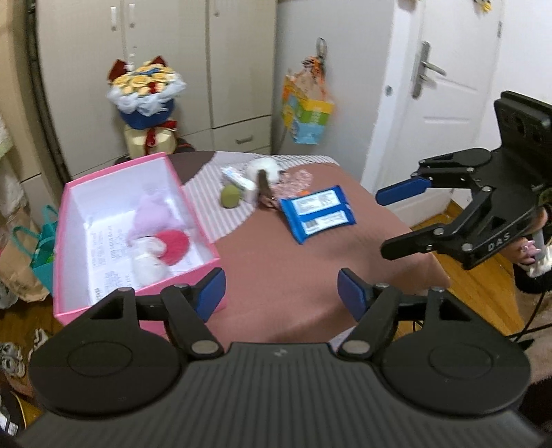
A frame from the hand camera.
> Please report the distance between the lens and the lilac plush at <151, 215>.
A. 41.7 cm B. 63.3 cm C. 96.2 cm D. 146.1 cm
A
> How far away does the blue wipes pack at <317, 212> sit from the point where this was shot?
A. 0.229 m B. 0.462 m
B
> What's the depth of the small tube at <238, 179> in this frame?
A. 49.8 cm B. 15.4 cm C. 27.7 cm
A
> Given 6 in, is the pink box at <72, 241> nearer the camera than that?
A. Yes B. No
B
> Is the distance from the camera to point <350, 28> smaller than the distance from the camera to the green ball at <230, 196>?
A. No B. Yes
A
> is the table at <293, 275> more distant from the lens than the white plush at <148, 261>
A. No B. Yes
B
